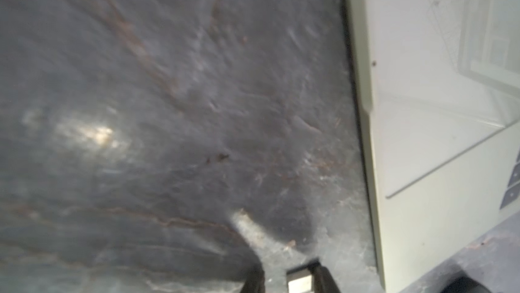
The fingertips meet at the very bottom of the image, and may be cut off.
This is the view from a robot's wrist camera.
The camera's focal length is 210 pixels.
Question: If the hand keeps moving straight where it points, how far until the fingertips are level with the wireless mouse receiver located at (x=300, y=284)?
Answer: Roughly 9 mm

